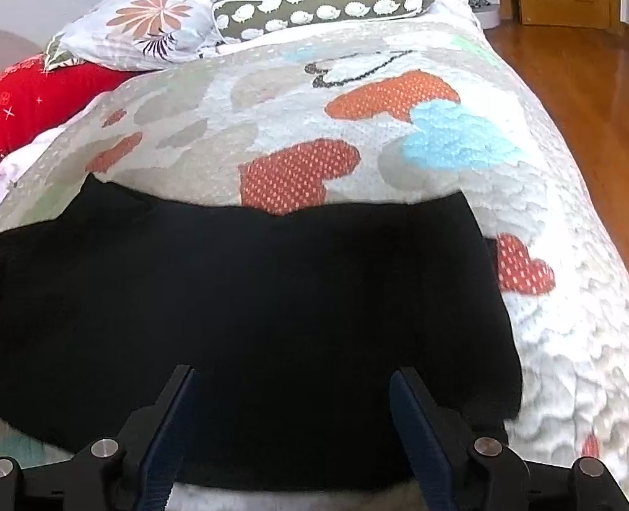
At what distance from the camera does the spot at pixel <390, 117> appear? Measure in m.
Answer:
0.284 m
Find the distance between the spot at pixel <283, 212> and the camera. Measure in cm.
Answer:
24.3 cm
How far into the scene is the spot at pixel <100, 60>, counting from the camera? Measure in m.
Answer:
0.649 m
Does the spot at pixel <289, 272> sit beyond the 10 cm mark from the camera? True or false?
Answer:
true
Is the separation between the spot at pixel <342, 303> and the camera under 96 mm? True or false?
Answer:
false
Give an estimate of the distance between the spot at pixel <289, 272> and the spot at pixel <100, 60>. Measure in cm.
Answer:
77.4 cm
